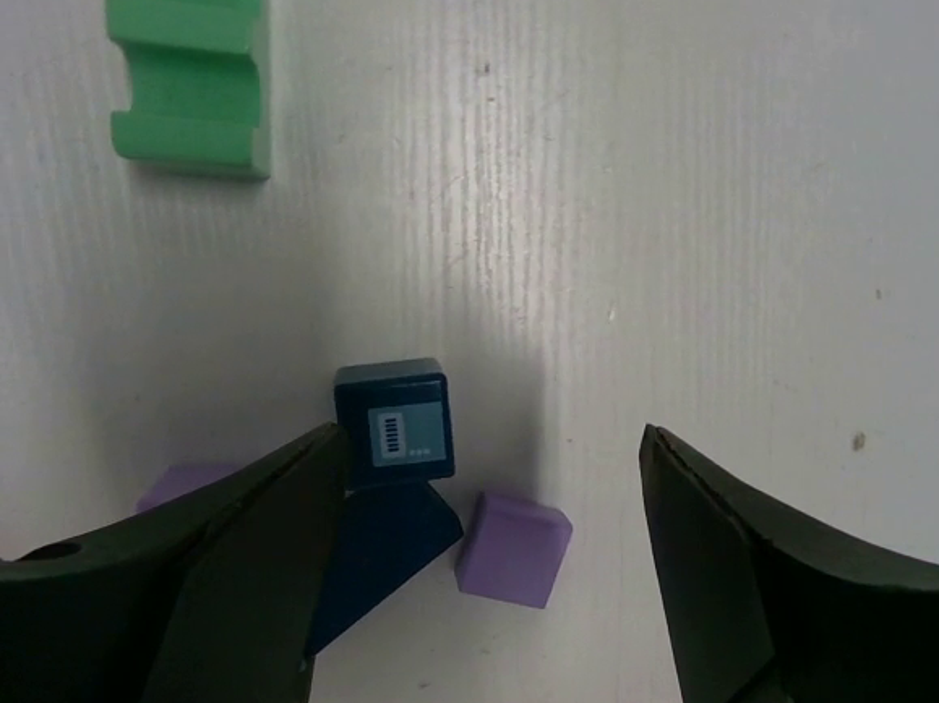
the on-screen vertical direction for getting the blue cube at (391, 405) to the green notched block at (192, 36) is up
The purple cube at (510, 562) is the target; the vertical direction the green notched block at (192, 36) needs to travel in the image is down.
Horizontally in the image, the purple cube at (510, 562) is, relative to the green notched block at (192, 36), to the right.
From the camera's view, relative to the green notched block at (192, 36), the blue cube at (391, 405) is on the right.
